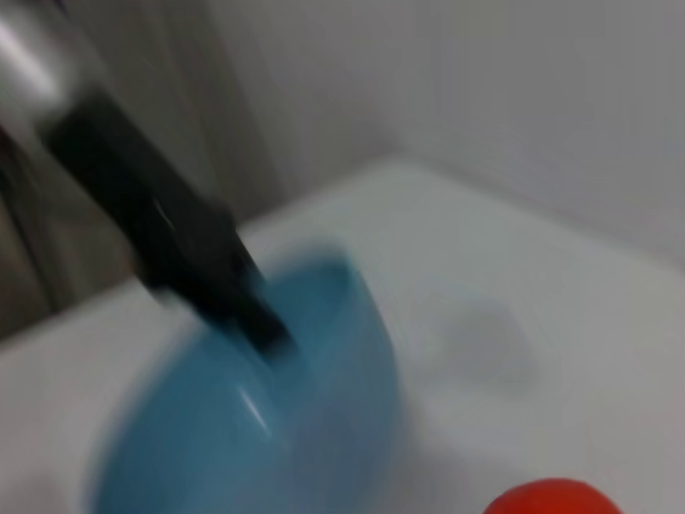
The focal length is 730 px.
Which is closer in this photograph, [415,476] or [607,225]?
[415,476]

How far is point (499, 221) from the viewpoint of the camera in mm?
646

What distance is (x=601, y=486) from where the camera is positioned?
387 millimetres

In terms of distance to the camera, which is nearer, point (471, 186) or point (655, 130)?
point (655, 130)

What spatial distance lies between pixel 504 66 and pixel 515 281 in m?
0.187

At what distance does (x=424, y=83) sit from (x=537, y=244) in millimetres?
219

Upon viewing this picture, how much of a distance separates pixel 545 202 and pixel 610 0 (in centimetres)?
19.6

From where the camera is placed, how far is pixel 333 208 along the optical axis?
750 millimetres

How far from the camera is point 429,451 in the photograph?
43.7 centimetres

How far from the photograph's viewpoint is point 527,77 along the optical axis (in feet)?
1.971

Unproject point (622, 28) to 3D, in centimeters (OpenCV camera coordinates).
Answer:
(19.1, -15.6, 50.0)

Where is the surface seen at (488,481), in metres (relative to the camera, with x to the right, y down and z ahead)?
(0.081, 0.124, 0.407)

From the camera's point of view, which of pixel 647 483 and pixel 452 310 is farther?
pixel 452 310

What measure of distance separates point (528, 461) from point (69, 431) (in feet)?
1.104

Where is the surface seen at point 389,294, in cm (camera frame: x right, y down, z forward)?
(3.8, 3.0, 59.0)

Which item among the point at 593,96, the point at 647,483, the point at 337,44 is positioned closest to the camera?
the point at 647,483

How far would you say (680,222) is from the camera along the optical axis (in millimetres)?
526

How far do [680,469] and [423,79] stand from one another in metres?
0.456

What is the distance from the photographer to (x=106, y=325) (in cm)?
67.3

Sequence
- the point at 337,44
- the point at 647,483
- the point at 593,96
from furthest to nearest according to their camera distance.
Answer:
the point at 337,44
the point at 593,96
the point at 647,483

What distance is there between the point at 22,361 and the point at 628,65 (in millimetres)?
551

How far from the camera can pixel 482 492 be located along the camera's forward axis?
1.321ft

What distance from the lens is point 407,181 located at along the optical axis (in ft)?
2.496
